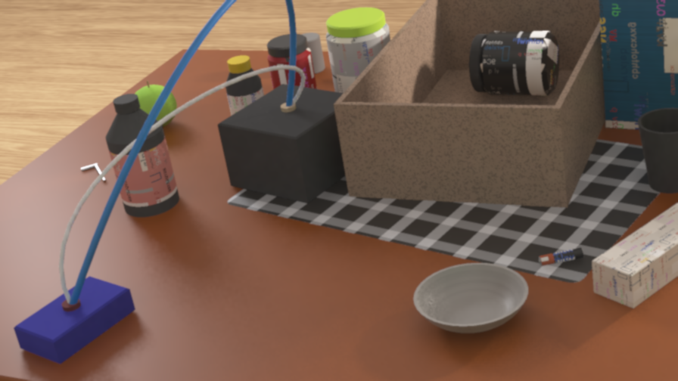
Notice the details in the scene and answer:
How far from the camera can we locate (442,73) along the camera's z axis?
1670 millimetres

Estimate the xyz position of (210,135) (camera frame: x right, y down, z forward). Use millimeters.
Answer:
(-176, -75, 1618)

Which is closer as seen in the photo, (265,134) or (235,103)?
(265,134)

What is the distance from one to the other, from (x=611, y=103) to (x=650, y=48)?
0.089 m

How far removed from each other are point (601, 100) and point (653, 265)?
14.96 inches

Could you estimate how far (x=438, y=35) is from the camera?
1647 millimetres

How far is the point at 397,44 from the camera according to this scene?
1501mm

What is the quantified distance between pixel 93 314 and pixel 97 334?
0.023 m

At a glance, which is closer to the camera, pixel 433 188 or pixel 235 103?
pixel 433 188

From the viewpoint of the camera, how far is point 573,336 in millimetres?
1082

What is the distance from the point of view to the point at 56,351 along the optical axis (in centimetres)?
116.1

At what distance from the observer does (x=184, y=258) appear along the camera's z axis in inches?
52.13

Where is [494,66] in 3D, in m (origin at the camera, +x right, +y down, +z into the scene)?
(0.202, -0.162, 1.532)

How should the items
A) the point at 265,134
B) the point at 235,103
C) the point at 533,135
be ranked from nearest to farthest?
the point at 533,135, the point at 265,134, the point at 235,103

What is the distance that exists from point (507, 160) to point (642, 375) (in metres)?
0.345

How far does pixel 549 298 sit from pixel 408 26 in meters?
0.520

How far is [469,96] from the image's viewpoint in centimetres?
159.4

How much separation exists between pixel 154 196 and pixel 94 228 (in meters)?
0.084

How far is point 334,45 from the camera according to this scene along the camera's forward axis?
1.525 meters

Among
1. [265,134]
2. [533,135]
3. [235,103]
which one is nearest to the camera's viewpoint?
[533,135]

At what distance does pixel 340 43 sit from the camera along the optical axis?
151.5 centimetres

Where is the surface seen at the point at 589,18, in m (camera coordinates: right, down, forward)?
(0.335, -0.230, 1.572)
